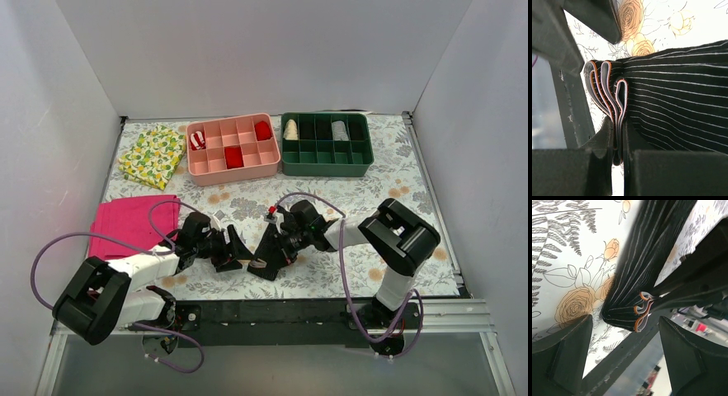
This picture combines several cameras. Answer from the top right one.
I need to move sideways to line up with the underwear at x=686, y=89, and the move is 4.5 centimeters right.
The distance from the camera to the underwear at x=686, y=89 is 10.6 centimeters.
